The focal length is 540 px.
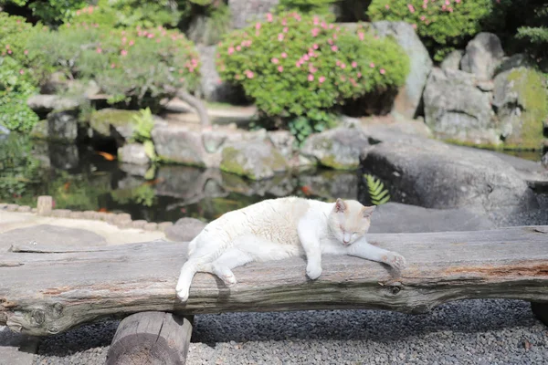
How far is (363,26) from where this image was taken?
12281mm

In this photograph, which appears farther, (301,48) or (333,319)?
(301,48)

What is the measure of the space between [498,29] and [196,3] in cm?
772

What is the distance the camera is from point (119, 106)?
479 inches

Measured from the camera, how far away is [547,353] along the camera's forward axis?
3496mm

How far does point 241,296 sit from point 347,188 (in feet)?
20.9

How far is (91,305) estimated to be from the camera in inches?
123

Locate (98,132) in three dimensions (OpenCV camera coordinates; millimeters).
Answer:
(-3809, -1078, 11656)

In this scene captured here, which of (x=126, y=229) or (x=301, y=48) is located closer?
(x=126, y=229)

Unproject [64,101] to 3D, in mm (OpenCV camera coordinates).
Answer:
(-4866, -1877, 12492)

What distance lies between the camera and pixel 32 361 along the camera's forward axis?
3398mm

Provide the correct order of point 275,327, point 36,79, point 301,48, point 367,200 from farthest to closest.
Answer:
point 36,79 → point 301,48 → point 367,200 → point 275,327

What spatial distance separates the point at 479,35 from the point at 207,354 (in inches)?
436

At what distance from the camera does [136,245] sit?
11.8 ft

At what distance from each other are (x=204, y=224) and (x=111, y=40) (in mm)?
6347

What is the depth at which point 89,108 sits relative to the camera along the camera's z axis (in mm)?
12047

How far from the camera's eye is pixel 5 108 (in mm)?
12789

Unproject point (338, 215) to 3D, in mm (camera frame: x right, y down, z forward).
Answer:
(381, 197, 3186)

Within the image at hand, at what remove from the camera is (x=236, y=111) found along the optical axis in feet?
43.7

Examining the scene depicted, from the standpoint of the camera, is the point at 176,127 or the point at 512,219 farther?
the point at 176,127

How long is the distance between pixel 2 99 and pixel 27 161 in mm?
2933

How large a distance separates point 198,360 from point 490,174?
4.45m

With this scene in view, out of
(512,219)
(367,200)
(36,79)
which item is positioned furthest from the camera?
(36,79)
